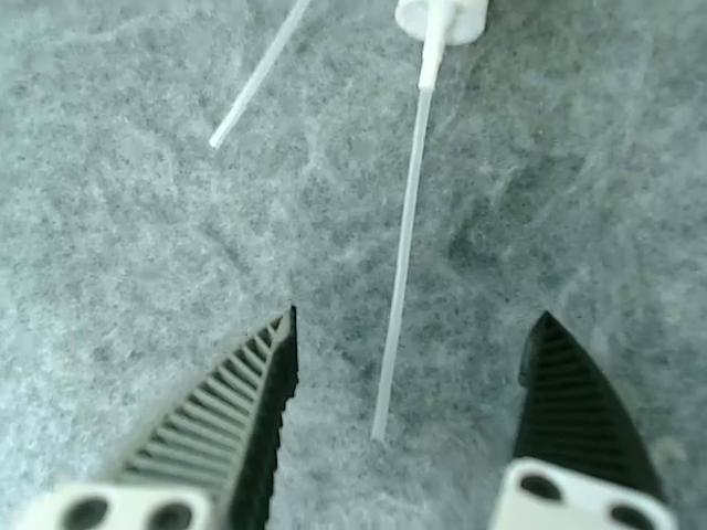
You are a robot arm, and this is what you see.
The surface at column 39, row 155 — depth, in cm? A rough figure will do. 15 cm
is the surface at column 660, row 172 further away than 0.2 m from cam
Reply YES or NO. NO
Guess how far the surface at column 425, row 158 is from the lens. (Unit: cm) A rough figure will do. 13 cm
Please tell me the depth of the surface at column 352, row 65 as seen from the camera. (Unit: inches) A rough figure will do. 5 in
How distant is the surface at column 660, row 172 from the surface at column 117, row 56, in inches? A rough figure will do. 6 in
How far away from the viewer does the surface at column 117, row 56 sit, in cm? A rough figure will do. 15 cm
